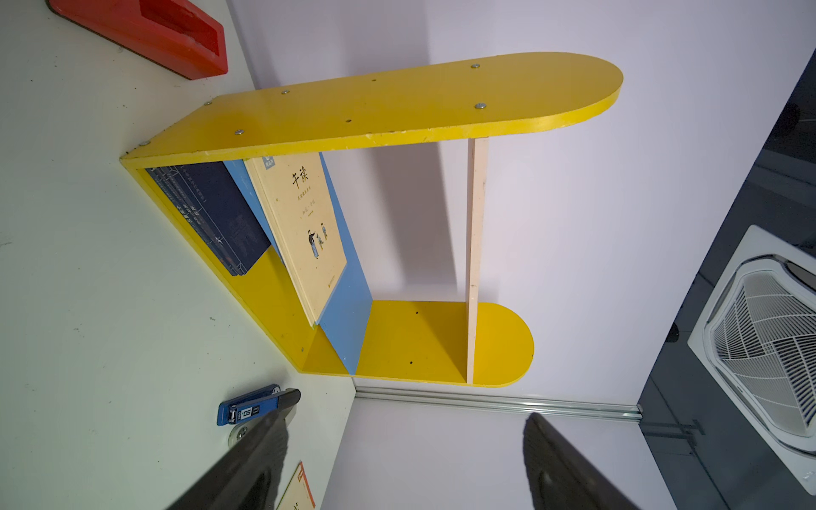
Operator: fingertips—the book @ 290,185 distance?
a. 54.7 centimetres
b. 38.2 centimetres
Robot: b
